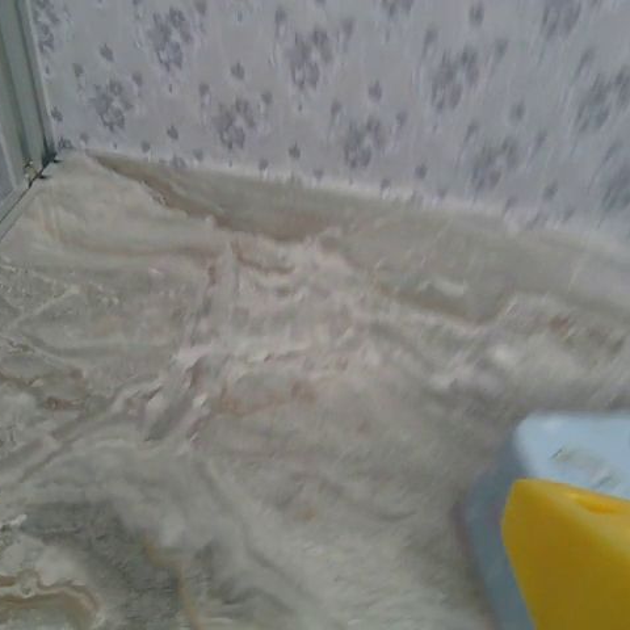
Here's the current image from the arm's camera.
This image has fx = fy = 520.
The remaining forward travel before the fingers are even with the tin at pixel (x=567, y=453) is 9.2 centimetres.
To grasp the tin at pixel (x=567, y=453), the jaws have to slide right.
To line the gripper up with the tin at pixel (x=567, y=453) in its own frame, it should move 12.8 centimetres to the right and 6.5 centimetres down.
